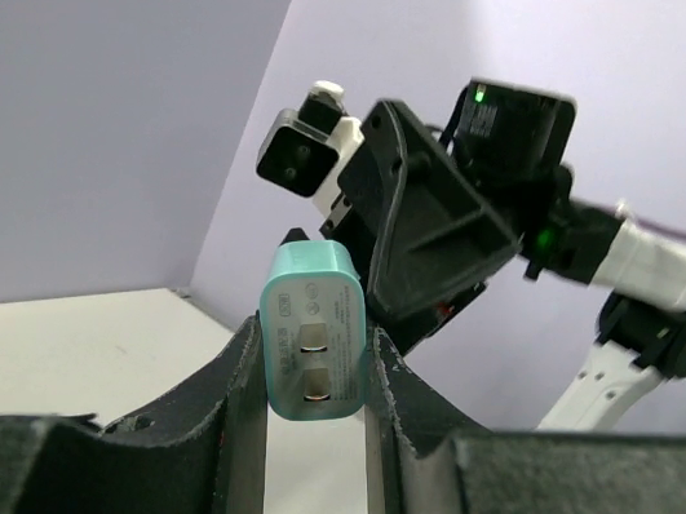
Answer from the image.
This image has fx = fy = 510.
> Which is at less depth: the point at x=448, y=45 or the point at x=220, y=257?
The point at x=448, y=45
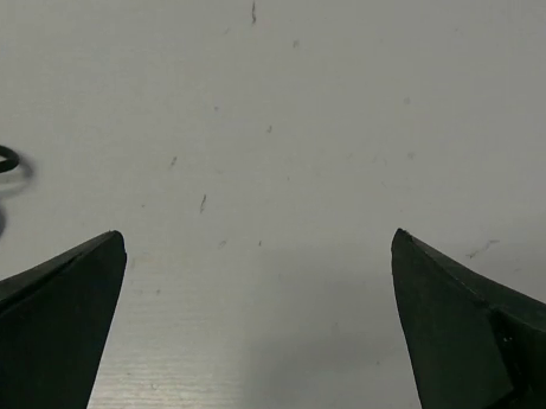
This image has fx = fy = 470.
> Which is at less depth: the point at x=274, y=154 or the point at x=372, y=370?
The point at x=372, y=370
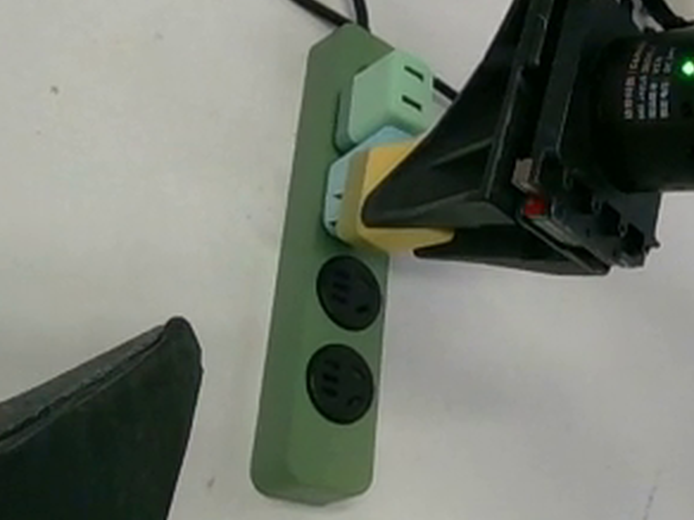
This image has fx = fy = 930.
> Which is at less depth: the point at x=348, y=430 or the point at x=424, y=397?
The point at x=348, y=430
